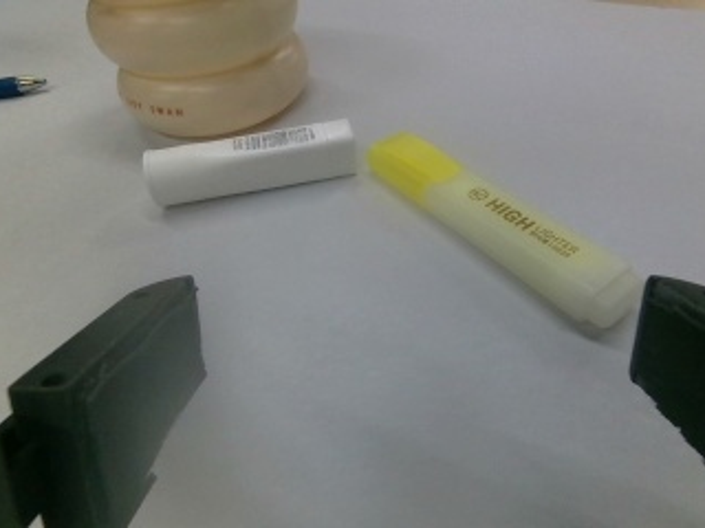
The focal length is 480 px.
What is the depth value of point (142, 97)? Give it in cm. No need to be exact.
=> 23 cm
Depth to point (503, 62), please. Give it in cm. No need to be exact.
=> 28 cm
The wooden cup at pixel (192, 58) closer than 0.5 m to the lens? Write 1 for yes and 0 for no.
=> 1
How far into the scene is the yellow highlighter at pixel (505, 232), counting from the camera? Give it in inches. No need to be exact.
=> 6 in
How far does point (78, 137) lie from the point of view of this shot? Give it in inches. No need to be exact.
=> 11 in
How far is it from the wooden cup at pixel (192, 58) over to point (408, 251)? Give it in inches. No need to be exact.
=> 5 in
